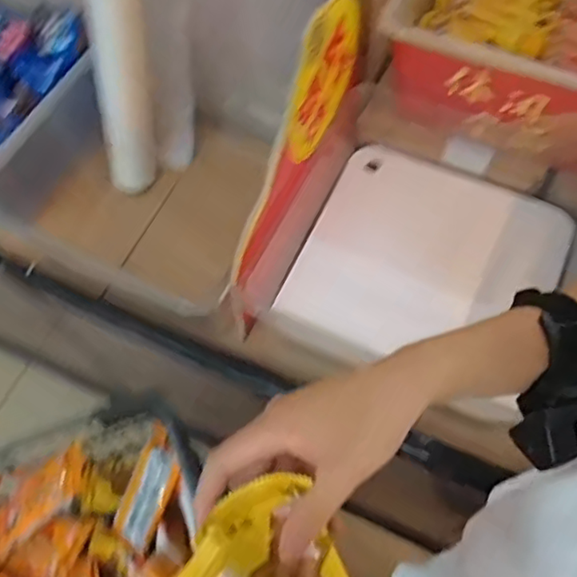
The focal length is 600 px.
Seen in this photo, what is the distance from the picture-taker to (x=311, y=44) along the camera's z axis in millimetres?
511

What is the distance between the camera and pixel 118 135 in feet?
2.38

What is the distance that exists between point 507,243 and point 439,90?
18.6cm

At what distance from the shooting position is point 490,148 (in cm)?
67.6

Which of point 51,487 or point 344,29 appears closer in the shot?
point 344,29

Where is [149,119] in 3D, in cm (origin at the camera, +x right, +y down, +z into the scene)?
(-17.1, -20.7, 72.9)

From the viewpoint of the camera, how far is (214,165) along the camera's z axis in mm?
820

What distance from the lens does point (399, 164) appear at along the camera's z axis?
0.71m

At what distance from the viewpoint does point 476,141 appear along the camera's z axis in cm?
67.7

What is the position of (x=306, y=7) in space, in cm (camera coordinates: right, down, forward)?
(1.8, -28.6, 60.3)

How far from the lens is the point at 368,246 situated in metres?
0.68

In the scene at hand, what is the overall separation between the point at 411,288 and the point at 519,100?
0.22 meters

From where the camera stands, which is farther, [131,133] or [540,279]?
[131,133]

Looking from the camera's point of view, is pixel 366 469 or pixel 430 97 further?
pixel 430 97

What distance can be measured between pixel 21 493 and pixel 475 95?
0.69 metres

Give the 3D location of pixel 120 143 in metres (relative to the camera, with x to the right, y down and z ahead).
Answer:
(-0.207, -0.179, 0.734)

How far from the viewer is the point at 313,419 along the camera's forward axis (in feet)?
1.03

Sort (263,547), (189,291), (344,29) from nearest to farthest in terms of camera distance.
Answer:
(263,547) → (344,29) → (189,291)

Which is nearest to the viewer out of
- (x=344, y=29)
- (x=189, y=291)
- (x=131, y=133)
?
(x=344, y=29)

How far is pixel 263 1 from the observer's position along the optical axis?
62.0 cm

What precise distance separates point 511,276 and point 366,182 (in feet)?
0.64

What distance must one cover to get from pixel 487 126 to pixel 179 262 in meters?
0.45

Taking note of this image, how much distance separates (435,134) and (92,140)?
44.8cm
